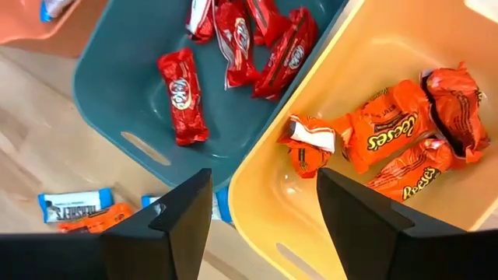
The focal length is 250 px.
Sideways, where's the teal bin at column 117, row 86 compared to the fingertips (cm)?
left 12 centimetres
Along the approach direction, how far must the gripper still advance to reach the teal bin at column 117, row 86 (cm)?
about 12 centimetres
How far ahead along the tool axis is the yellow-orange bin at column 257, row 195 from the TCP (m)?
about 0.07 metres
